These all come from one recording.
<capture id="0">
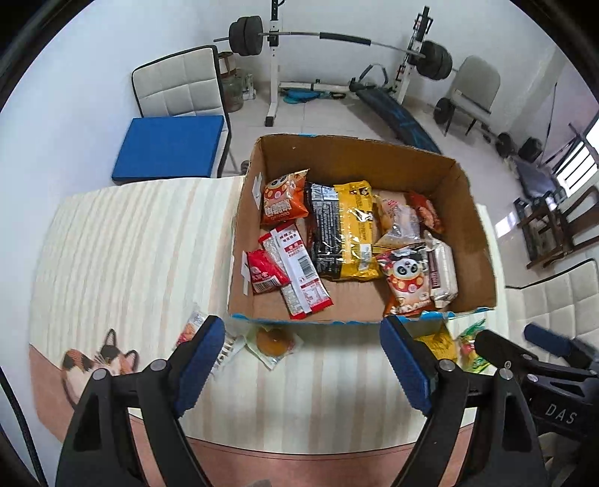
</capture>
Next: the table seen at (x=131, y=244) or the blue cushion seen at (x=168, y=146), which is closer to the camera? the table
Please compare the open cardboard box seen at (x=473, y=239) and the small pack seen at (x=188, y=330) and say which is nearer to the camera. the open cardboard box
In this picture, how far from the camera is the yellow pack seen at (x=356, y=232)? about 30.1 cm
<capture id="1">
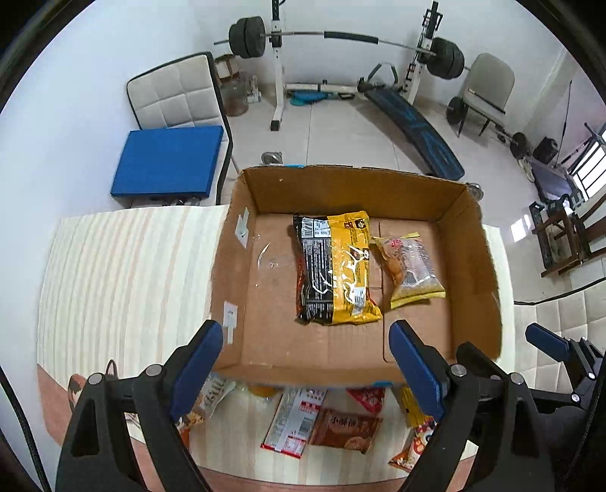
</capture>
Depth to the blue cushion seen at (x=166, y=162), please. about 73.0 cm
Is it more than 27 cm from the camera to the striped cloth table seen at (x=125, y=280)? yes
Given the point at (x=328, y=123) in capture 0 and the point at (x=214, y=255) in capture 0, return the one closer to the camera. the point at (x=214, y=255) in capture 0
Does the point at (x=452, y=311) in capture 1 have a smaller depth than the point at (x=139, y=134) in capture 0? yes
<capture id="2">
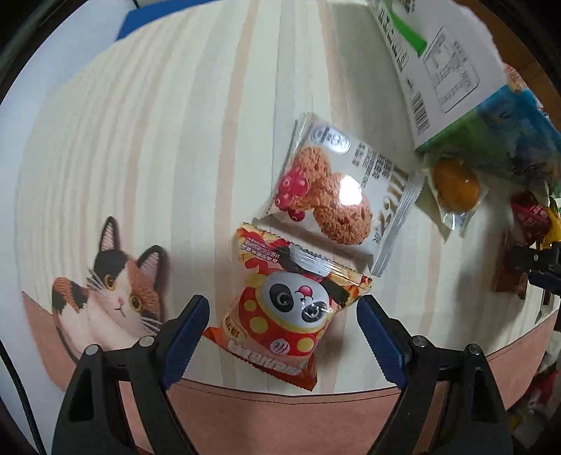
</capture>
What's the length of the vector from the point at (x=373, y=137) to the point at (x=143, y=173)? about 17.8 cm
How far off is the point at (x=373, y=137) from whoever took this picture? about 13.5 cm
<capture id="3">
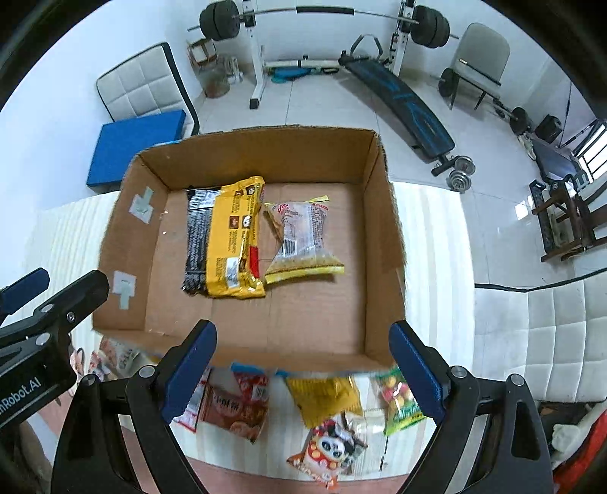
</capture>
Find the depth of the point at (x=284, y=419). about 25.9 cm
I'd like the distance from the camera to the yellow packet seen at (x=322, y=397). about 24.5 cm
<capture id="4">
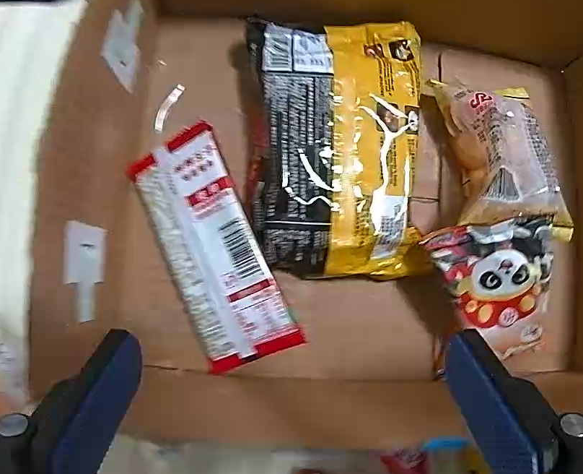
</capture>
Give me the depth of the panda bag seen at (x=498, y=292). about 20.6 cm
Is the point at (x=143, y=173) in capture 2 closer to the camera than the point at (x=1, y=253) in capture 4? yes
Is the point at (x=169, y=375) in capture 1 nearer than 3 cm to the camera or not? no
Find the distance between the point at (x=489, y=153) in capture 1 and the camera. about 141.6 cm
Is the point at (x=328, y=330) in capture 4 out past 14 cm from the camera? yes
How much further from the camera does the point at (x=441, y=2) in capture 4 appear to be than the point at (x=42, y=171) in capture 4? about 7.7 cm
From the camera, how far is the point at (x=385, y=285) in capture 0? about 31.5 cm
